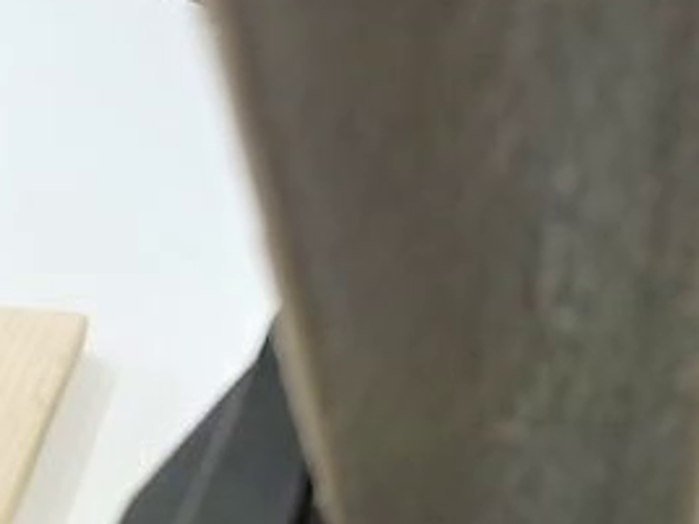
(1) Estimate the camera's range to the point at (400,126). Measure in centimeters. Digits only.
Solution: 4.5
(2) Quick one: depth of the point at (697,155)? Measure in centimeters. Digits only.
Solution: 4.3
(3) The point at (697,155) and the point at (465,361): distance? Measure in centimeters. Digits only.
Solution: 2.0
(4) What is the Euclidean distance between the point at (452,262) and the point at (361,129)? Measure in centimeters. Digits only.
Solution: 1.0
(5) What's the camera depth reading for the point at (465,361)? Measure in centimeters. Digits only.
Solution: 5.1
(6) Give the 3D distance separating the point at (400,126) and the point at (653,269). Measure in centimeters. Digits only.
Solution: 1.8
